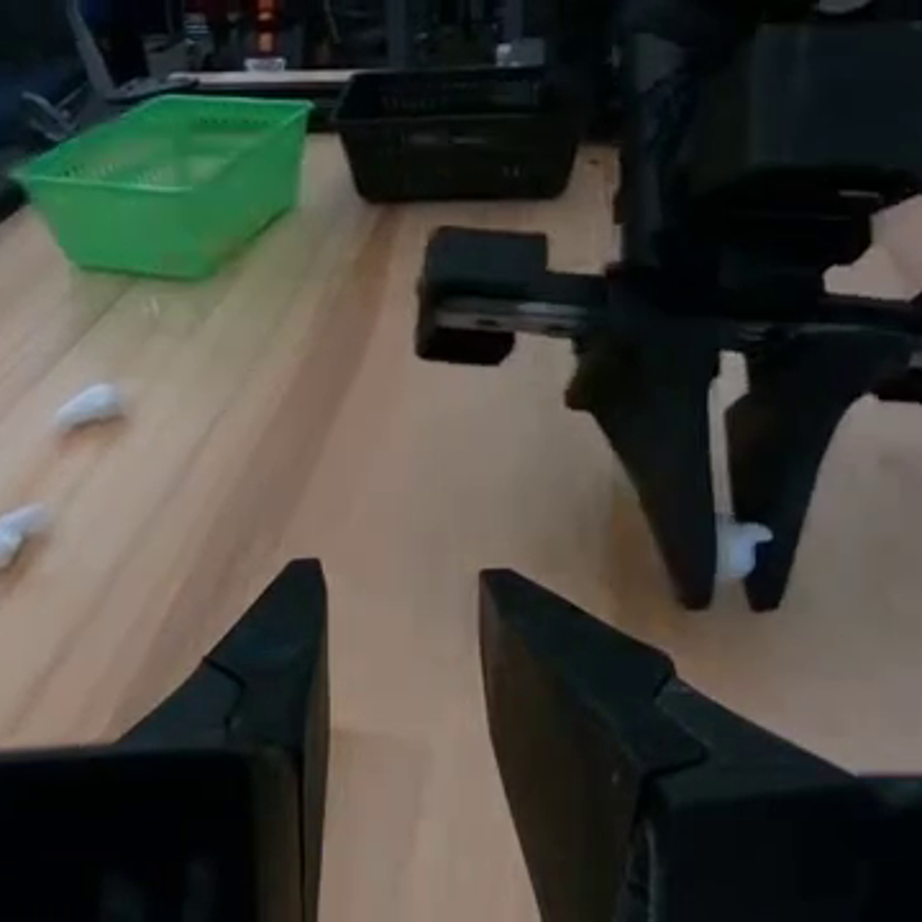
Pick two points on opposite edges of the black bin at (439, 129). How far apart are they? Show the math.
True span ≈ 13.6 cm
Edge pixels: (341, 137), (577, 132)
Span in the image = √((577 − 341)² + (137 − 132)²) = 236 px
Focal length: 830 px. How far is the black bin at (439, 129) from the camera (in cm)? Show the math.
Depth = focal length × true span / span in the image = 830 × 13.6 / 236 = 47.8 cm
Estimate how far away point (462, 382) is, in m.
0.35
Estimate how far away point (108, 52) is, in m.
2.21
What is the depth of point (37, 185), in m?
0.43
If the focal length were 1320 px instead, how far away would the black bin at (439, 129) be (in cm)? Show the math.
Depth = focal length × true span / span in the image = 1320 × 13.6 / 236 = 76.1 cm
